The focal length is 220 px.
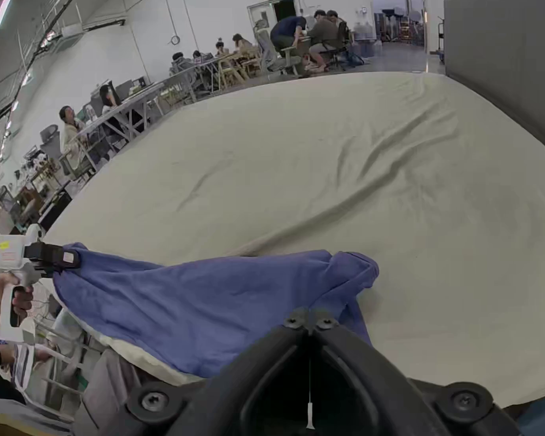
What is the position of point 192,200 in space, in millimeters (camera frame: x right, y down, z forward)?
(-189, -40, 508)

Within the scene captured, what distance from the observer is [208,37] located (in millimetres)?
5478

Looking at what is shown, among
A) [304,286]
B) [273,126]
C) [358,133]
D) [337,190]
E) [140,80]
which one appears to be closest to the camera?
[304,286]

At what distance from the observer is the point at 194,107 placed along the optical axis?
140.0cm

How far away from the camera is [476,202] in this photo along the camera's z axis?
0.276 meters

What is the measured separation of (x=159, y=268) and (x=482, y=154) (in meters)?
0.723

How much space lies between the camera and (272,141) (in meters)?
0.609

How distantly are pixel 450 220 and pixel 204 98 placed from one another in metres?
5.324

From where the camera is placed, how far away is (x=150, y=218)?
513 mm

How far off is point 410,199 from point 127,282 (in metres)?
0.516

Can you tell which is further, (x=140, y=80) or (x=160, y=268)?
(x=140, y=80)

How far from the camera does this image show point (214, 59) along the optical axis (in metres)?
4.008

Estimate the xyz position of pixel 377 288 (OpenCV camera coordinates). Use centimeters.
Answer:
(12.8, 9.0, 24.9)

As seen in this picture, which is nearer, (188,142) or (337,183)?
(337,183)

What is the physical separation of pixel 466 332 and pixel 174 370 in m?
0.347

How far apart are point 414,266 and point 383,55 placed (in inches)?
254.41

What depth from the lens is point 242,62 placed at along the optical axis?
4.495 metres

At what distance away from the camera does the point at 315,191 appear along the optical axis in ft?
1.345

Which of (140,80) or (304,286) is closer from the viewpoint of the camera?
(304,286)

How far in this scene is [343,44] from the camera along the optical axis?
10.190 feet

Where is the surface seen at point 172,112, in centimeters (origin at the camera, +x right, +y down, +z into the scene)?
(-81.4, -80.6, 154.9)

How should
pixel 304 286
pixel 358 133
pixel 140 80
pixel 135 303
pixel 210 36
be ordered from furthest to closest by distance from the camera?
pixel 140 80
pixel 210 36
pixel 358 133
pixel 135 303
pixel 304 286

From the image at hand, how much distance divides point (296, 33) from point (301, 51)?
63.9 centimetres
